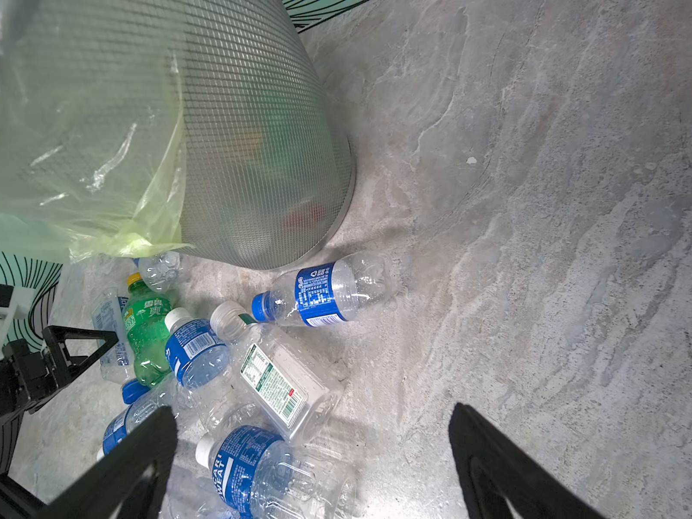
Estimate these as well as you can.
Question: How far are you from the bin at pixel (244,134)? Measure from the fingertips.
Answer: About 0.156 metres

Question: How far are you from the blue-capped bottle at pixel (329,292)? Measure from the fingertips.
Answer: About 0.170 metres

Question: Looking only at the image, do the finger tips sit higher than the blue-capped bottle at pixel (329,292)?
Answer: No

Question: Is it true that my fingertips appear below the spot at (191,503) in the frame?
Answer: No

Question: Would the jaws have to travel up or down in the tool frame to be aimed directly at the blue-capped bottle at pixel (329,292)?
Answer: Down

